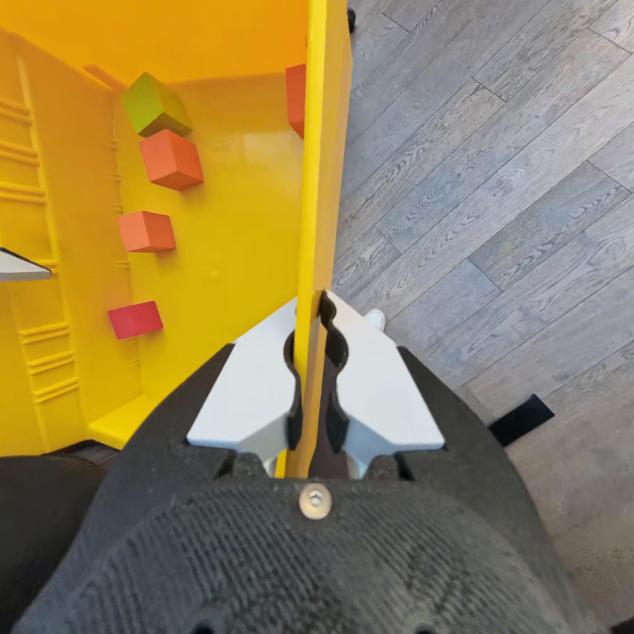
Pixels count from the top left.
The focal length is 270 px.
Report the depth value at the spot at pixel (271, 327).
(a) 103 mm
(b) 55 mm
(a) 103 mm
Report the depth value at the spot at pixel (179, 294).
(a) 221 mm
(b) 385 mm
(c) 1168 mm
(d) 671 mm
(a) 221 mm
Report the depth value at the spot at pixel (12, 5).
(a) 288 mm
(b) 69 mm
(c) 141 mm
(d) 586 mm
(c) 141 mm
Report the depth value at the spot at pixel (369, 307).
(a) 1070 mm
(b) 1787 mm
(a) 1070 mm
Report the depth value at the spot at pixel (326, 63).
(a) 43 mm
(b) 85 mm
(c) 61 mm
(b) 85 mm
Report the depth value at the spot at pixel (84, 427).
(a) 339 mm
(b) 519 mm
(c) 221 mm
(c) 221 mm
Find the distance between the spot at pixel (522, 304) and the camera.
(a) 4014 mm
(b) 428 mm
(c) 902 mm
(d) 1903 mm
(c) 902 mm
